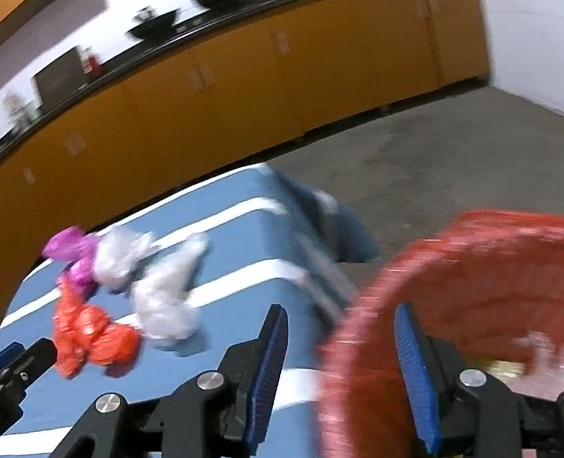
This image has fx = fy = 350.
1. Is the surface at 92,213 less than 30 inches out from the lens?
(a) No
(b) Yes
a
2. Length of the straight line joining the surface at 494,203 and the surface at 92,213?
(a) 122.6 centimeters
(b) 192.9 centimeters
b
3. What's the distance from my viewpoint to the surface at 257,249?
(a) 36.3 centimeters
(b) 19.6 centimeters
a
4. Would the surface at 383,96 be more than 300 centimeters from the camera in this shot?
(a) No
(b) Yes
a
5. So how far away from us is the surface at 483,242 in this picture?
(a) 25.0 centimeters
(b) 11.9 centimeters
a
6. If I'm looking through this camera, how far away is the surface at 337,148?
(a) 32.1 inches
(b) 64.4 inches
b
